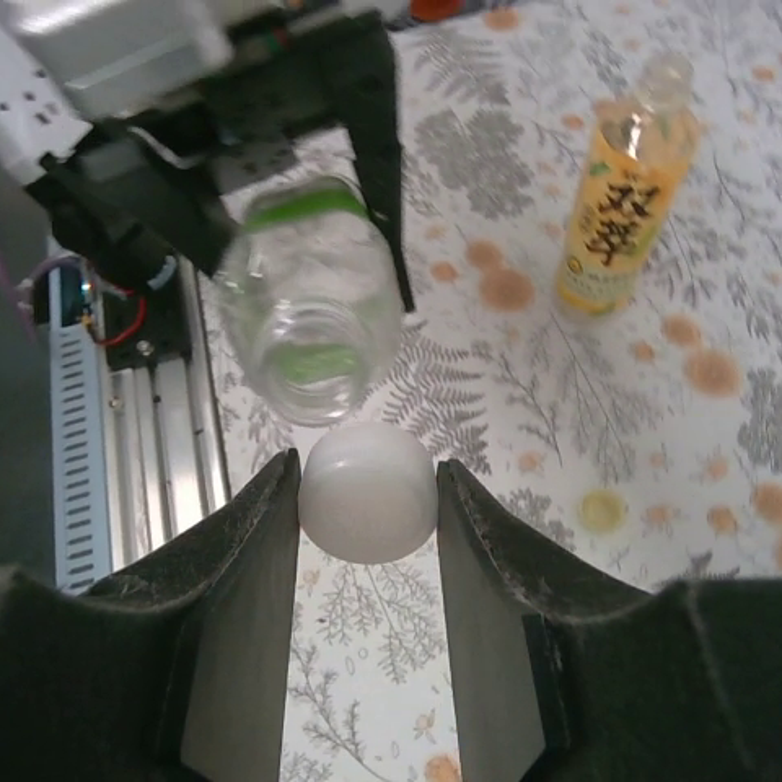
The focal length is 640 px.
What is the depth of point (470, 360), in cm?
51.4
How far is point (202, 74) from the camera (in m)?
0.156
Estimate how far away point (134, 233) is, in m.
0.499
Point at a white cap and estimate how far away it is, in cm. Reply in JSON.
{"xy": [369, 492], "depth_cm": 13.9}
